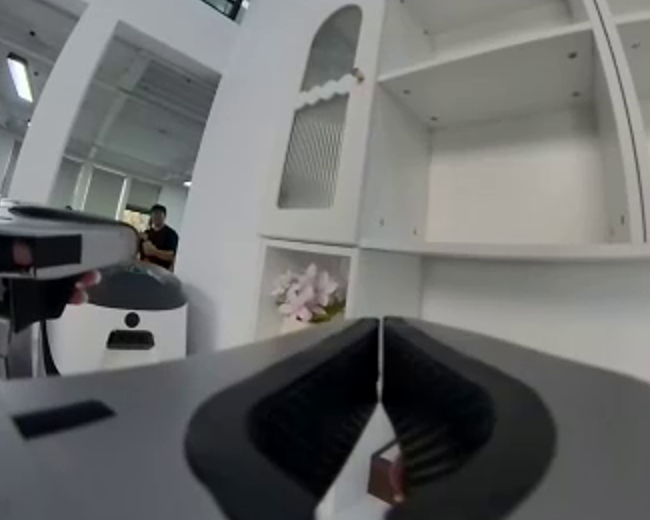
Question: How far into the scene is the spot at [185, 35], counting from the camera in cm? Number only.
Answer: 153.7

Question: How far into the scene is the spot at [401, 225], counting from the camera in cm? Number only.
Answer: 58.5

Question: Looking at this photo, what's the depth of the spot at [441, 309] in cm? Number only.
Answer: 64.4

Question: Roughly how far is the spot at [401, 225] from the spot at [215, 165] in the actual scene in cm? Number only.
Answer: 137.5

